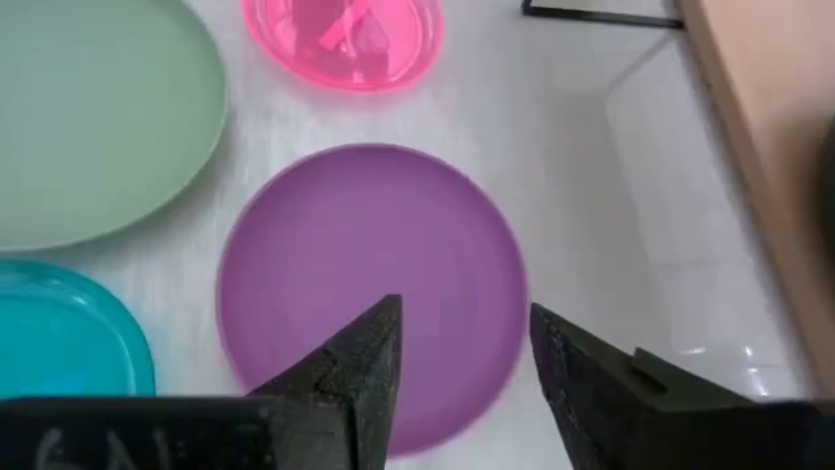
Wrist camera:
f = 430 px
Which direction, left or right, aligns the end effector with the purple plate seen at [372, 280]?
=> left
How far should the end effector advance along its axis to be level with the purple plate seen at [372, 280]? Answer in millimetres.
=> 156
